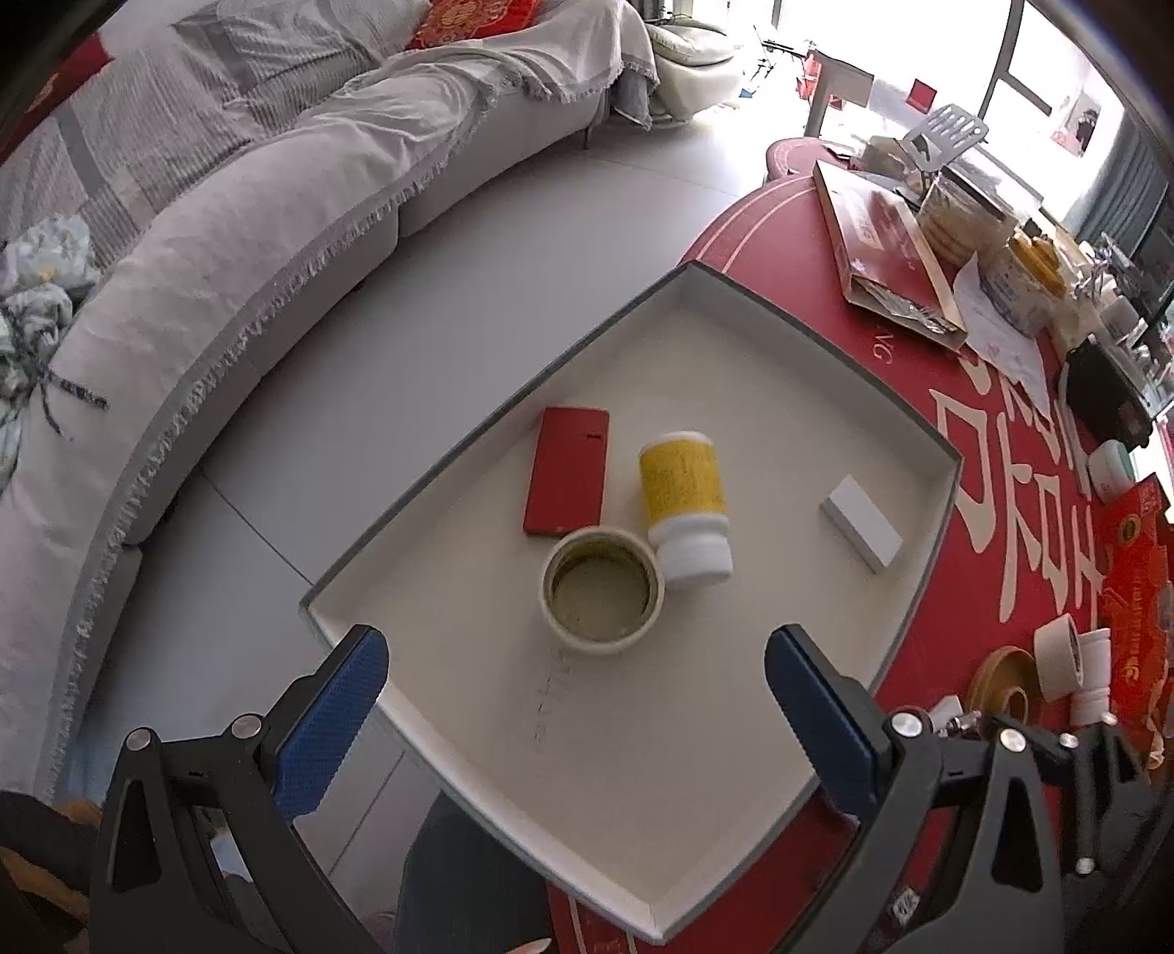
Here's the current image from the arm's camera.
1. For a robot that picked up the small white block at (850, 508), which way would it carry it to reach the wide white tray at (642, 773), left or right in the frame?
left
2. As the camera sees it, how much left or right, up or down, and forward or back does the yellow-labelled bottle at (679, 465) need to travel to get to the small white block at (850, 508)? Give it in inches. Count left and up and forward as positive.
(-3.9, -0.7, +0.7)
3. width of the yellow-labelled bottle more than 0.9in?
Yes.
4. Judging by the image, which way, down or up, should the yellow-labelled bottle go to reach the wide white tray at (642, 773)?
down
